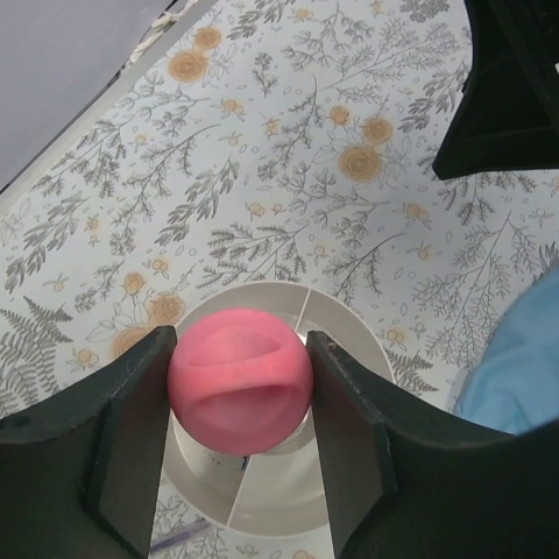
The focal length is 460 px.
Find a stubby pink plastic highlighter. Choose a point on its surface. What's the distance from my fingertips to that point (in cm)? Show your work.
Where the fingertips would meet: pixel (240, 339), depth ≈ 14.9 cm
Stubby pink plastic highlighter: pixel (239, 372), depth ≈ 12.1 cm
Ahead = object depth - fingertip depth = 12.1 - 14.9 = -2.8 cm
Right of the fingertips ≈ 0.0 cm
Down from the fingertips ≈ 0.5 cm
Straight-line distance = sqrt(ahead^2 + right^2 + down^2) = sqrt((-2.8)^2 + 0.0^2 + 0.5^2) = 2.8 cm
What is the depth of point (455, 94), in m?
0.445
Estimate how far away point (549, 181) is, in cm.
41.4
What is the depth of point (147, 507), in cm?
10.8
